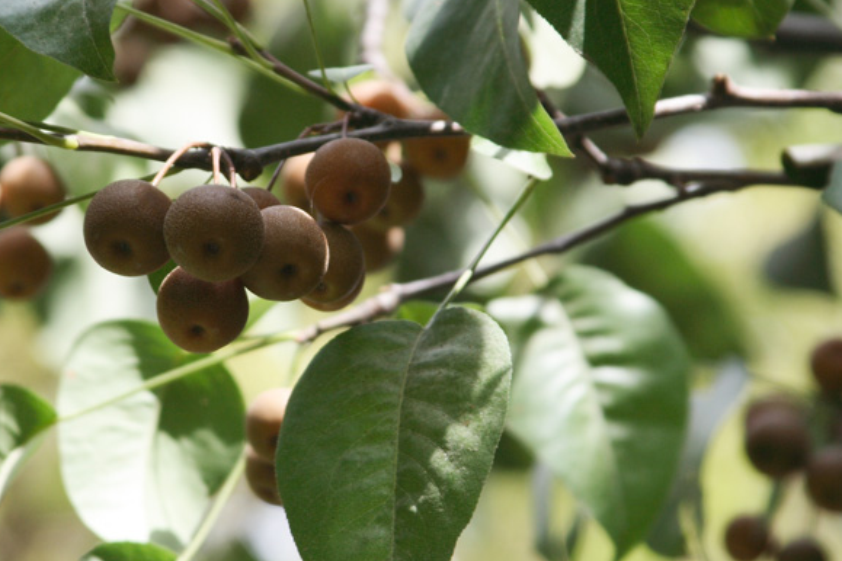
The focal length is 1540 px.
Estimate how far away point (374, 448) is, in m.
0.205
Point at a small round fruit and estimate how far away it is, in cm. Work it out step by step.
Pixel: (288, 255)
Endpoints: (275, 300), (300, 210)
Apparent span = √((300 - 275)² + (300 - 210)²) = 93 px
True span ≈ 1.3 cm
Distance = focal length × true span / apparent span = 1540 × 1.3 / 93 = 21.5 cm
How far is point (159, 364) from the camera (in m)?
0.265
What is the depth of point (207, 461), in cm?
26.6
